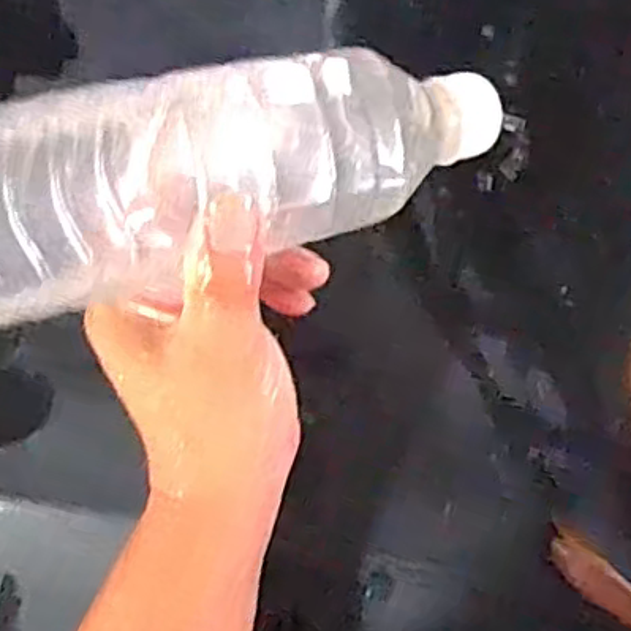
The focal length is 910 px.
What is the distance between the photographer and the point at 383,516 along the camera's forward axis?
1.226 feet

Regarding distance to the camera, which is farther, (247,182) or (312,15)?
(312,15)

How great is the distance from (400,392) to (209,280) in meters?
0.132

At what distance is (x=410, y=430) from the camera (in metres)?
0.379

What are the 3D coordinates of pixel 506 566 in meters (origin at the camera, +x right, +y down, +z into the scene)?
(0.077, 0.101, 0.375)

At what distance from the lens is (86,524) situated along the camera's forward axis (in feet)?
1.290

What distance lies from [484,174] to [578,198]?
7.4 centimetres

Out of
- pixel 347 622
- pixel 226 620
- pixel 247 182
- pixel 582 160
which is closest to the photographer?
pixel 247 182

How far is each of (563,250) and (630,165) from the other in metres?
0.057

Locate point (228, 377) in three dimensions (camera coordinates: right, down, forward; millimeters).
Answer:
(-28, 20, 293)

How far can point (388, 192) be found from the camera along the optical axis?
31.1 cm

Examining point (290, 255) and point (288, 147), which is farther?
point (290, 255)

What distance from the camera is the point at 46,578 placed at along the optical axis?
385 mm

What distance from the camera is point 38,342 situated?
0.410 metres

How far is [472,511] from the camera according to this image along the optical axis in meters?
0.370

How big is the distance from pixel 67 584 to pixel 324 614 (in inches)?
4.36

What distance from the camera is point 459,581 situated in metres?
0.369

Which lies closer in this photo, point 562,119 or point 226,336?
point 226,336

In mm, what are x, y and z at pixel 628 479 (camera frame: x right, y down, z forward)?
(124, 65, 370)

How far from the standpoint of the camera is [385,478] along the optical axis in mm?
377

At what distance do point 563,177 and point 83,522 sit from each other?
0.904 ft

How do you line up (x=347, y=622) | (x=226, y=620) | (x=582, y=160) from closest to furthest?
(x=226, y=620) → (x=347, y=622) → (x=582, y=160)

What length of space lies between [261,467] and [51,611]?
0.451 ft
